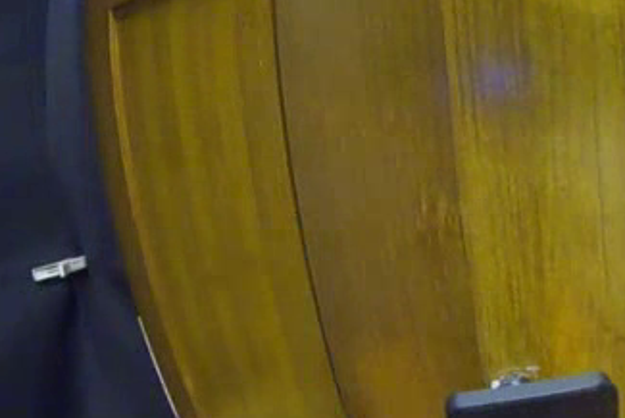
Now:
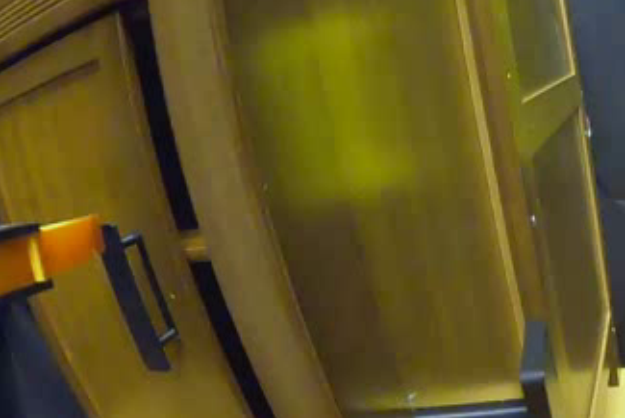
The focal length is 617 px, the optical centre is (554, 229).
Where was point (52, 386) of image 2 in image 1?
[135, 373]
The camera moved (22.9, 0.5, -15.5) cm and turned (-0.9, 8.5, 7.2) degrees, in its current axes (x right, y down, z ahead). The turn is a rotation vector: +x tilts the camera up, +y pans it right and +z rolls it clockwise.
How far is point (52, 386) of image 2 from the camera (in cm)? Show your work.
Same point in image 1: (135, 373)
Lens distortion: too large to triangulate
Depth: about 83.2 cm
